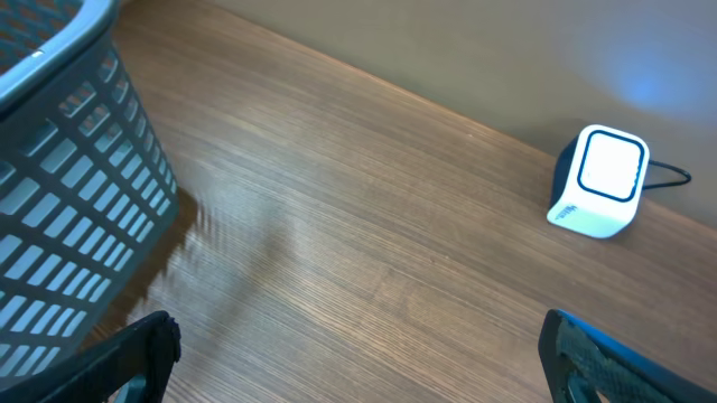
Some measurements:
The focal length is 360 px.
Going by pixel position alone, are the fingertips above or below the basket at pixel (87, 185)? The fingertips appear below the basket at pixel (87, 185) in the photo.
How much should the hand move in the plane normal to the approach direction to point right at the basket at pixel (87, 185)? It's 220 millimeters left and 44 millimeters down.
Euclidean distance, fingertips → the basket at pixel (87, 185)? 298 millimeters from the fingertips.
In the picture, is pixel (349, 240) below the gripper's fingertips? No.
